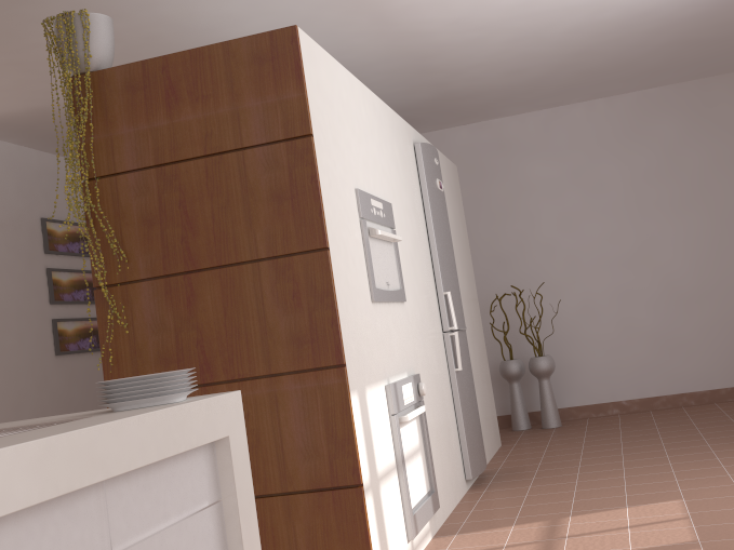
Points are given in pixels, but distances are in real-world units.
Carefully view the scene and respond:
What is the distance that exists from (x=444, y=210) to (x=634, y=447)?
183 centimetres

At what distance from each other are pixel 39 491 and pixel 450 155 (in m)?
6.66

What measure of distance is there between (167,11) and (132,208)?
1.34m

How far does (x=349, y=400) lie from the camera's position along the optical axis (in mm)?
3247

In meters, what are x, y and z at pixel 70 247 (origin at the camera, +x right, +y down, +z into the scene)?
(-2.13, -0.20, 6.87)

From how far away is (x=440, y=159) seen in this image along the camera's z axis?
6171 mm

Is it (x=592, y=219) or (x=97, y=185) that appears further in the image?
(x=592, y=219)

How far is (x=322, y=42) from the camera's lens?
17.0 feet

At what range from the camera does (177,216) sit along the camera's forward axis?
342 centimetres

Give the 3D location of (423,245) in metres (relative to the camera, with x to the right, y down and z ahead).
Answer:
(0.30, -0.16, 5.06)

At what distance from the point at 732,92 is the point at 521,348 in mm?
2601

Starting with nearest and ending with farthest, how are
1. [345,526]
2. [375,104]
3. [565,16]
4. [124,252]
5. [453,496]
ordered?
[345,526]
[124,252]
[375,104]
[453,496]
[565,16]

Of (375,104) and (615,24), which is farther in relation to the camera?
(615,24)

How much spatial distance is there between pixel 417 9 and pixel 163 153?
1964 millimetres

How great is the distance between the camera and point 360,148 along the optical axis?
4000 mm

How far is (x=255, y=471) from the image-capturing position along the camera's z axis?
332 centimetres

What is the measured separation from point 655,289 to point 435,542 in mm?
4136

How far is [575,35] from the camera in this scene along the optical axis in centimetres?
575

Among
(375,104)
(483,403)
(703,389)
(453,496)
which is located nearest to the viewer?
(375,104)

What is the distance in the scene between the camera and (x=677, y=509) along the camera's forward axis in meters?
4.01

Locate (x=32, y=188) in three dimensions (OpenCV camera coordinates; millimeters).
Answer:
(-2286, -593, 6527)

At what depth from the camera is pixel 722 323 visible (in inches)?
292

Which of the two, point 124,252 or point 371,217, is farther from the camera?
point 371,217
